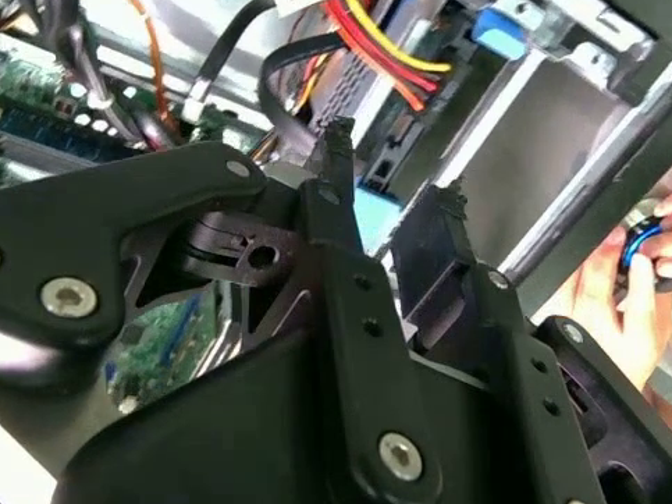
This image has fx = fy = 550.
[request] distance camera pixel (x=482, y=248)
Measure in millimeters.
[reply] Depth: 271 millimeters.
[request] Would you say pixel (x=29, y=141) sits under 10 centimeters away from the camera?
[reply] No.
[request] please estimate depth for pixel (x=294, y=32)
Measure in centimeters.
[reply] 29.9 centimeters, roughly.
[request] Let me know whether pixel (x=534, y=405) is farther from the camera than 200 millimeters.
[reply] No.
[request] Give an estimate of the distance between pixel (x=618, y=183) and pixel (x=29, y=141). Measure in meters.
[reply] The distance is about 0.277 meters.
